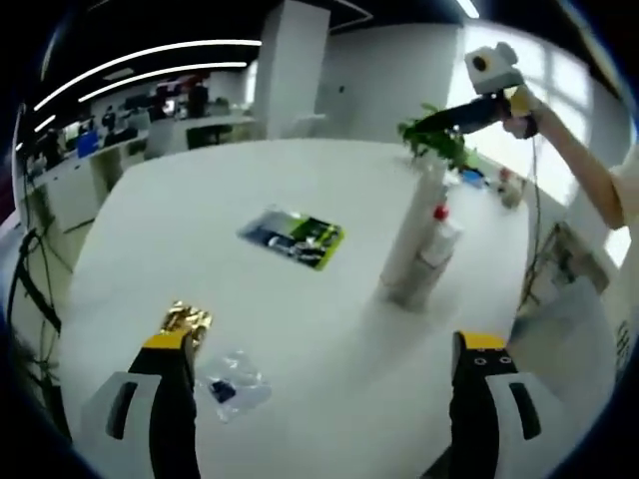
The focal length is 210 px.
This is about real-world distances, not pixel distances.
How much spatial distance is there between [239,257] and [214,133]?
3.145 m

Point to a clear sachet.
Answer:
[232,384]

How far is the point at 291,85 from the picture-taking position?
7.363 ft

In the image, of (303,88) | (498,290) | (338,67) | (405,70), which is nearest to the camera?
(498,290)

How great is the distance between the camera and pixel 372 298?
27.3cm

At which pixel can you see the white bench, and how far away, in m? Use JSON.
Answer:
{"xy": [200, 200], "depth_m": 0.424}

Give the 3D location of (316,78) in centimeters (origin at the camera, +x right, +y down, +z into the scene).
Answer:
(-11.6, -225.9, 236.3)

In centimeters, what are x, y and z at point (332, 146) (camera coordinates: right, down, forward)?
(4.6, -48.5, 103.8)

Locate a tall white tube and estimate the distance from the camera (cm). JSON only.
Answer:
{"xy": [411, 239], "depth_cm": 21.2}

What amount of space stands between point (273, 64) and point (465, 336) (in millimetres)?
2978

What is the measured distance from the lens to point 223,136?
9.374 ft

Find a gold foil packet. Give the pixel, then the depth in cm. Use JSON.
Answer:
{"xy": [187, 319], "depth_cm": 20.0}

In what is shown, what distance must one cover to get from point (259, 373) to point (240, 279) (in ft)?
0.434

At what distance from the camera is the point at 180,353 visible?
7.0cm

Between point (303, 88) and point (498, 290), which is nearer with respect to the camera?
point (498, 290)

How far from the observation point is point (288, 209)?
1.424ft

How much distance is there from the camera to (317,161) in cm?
76.1

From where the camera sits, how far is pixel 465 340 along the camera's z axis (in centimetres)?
7.9

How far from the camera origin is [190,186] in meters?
0.478

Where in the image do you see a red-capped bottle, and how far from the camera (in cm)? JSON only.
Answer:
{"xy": [436, 244], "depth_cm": 20.5}

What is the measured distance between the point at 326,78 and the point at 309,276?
12.528ft

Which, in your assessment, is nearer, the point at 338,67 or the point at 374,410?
the point at 374,410

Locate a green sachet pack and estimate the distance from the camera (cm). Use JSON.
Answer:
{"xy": [293, 238], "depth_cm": 35.4}
